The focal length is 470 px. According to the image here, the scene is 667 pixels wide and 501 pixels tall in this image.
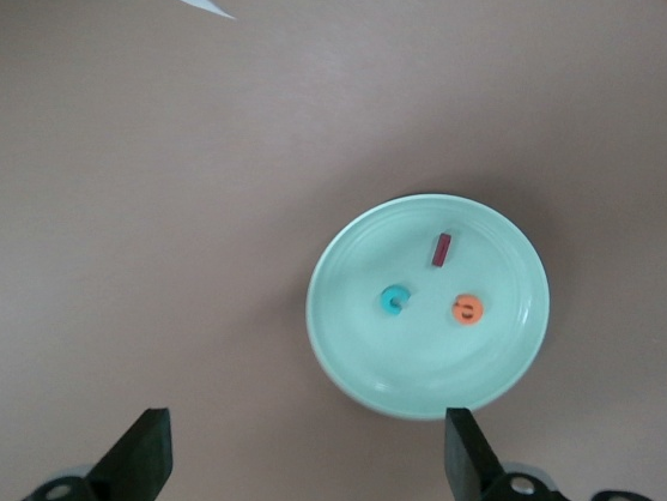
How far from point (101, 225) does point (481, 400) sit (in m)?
0.362

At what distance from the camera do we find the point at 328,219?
15.34 inches

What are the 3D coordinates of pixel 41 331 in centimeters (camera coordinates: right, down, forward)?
(-27.2, 7.5, 43.2)

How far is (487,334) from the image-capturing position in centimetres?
40.1

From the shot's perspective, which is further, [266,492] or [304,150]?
[266,492]

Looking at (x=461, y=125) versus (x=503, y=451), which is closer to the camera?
(x=461, y=125)

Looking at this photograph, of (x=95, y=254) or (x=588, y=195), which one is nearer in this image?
(x=588, y=195)

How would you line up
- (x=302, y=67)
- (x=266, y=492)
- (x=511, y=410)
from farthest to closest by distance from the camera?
(x=266, y=492)
(x=511, y=410)
(x=302, y=67)

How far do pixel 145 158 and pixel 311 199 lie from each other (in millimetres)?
142

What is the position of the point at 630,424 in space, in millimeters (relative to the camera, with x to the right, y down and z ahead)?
(274, 160, 423)

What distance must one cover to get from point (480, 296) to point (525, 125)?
14.4 centimetres

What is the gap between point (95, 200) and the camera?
0.396 metres

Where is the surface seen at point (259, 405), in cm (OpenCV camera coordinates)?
(-7.0, 14.6, 44.0)

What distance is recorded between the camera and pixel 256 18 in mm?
351

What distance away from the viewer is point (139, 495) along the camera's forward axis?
5.02 inches

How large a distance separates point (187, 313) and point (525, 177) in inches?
12.29

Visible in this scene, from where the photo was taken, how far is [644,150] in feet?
1.181

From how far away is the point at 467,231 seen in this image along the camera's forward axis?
378 millimetres

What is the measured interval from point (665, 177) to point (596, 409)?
0.212 m

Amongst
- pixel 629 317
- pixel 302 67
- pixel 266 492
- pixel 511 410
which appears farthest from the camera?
pixel 266 492

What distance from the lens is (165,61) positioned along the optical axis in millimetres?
363

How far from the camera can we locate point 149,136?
0.379m

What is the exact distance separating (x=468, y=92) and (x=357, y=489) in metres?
0.381
